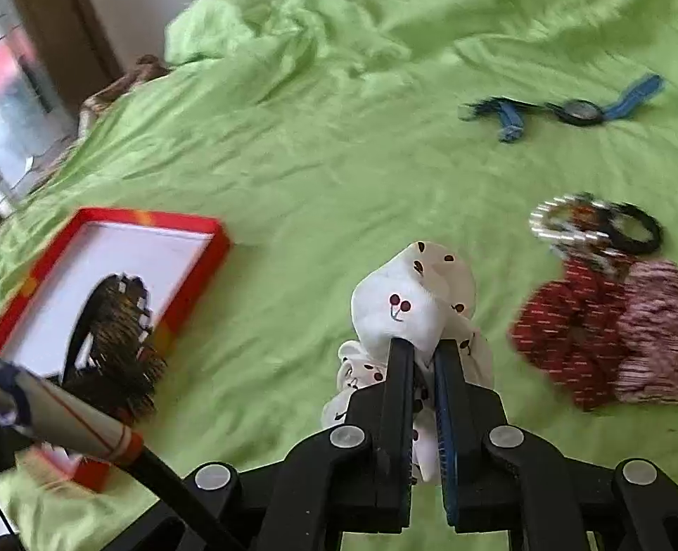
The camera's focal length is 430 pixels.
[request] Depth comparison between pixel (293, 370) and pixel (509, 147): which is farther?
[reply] It's pixel (509, 147).
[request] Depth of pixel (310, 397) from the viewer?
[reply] It's about 27.7 cm away.
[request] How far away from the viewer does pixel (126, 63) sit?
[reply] 118.5 cm.
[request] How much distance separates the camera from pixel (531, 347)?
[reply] 23.2 cm from the camera.
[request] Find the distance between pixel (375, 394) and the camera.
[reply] Around 9.6 cm.
